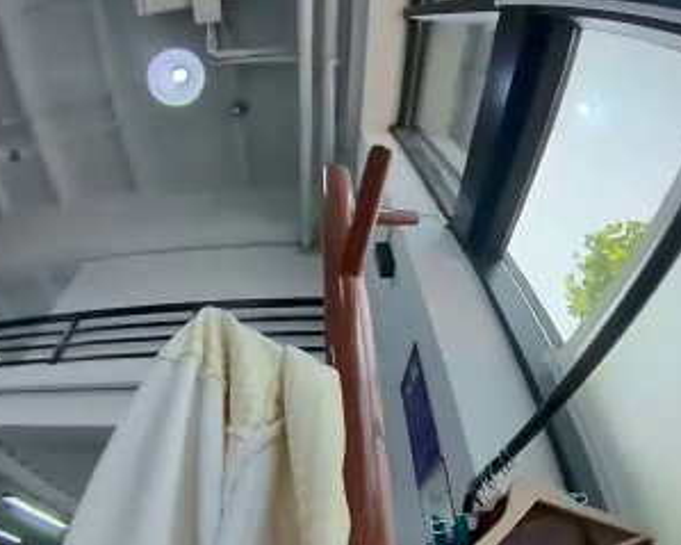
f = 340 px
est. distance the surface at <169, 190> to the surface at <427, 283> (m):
4.46
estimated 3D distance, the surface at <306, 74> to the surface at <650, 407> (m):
3.42
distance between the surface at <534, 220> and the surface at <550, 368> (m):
0.57
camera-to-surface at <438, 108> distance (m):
2.88
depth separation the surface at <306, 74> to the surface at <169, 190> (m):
1.52
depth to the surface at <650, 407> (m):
0.58
